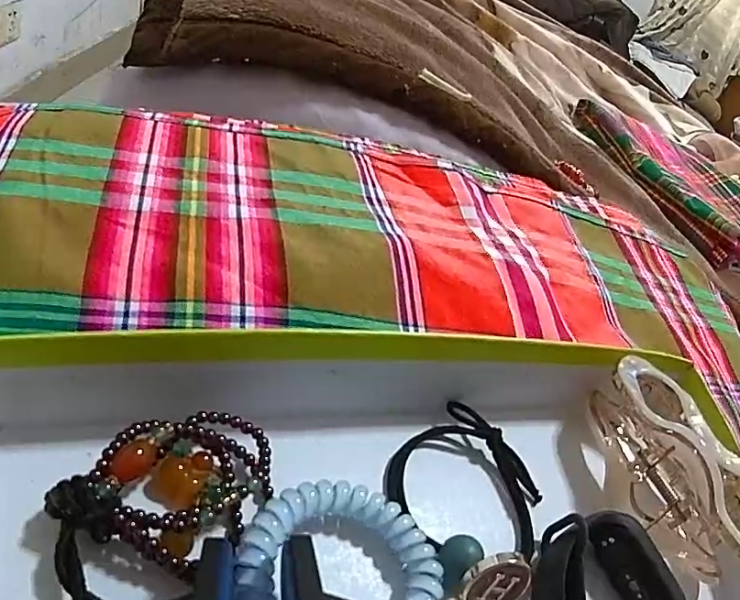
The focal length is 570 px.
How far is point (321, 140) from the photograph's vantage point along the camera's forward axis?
27.4cm

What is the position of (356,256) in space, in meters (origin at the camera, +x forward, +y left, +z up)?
(0.211, 0.005, 0.016)

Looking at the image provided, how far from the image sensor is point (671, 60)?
6.801 feet

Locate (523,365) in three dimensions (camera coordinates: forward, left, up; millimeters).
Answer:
(182, -51, -20)

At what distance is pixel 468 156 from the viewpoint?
379 mm

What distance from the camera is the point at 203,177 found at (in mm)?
220

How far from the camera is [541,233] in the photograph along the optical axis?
0.302 meters

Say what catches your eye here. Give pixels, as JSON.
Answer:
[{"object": "pale blue coil hair tie", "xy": [400, 540]}, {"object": "beaded bracelet", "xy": [171, 476]}]

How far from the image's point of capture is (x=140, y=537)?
4.16 inches

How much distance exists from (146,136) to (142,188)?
4.1cm

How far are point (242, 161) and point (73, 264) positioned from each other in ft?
0.312

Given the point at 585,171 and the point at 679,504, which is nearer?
the point at 679,504

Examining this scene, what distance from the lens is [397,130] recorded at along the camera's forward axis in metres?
0.363

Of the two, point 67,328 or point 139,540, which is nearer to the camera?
point 139,540

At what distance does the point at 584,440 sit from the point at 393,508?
101 millimetres

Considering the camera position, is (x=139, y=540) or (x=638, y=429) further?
(x=638, y=429)

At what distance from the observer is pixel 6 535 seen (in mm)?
103

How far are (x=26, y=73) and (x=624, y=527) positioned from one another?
1298mm
